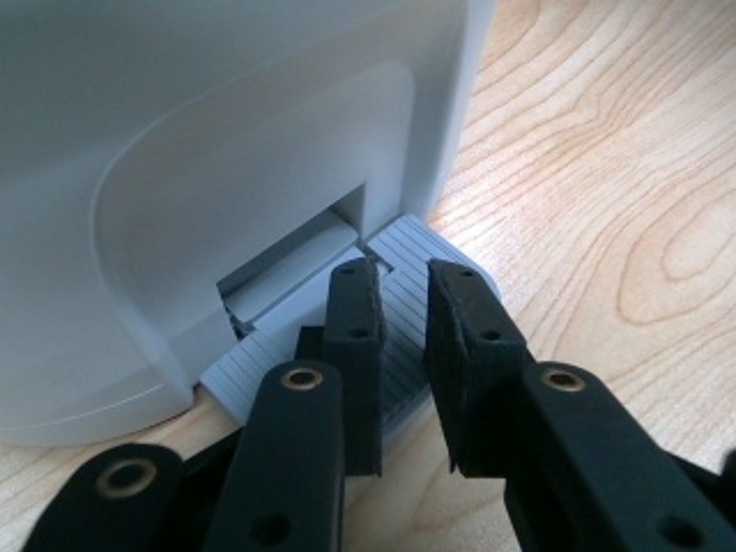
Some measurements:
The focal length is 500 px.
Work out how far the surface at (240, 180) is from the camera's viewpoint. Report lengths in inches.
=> I'd say 3.1 in.
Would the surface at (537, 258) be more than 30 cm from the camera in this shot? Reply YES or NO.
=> NO
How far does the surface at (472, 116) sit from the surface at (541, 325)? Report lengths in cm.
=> It's about 8.7 cm.
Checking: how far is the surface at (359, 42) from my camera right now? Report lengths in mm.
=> Close to 77 mm.
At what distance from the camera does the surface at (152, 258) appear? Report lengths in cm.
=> I'd estimate 7.6 cm.
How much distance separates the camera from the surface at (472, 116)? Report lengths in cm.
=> Somewhere near 18.1 cm.
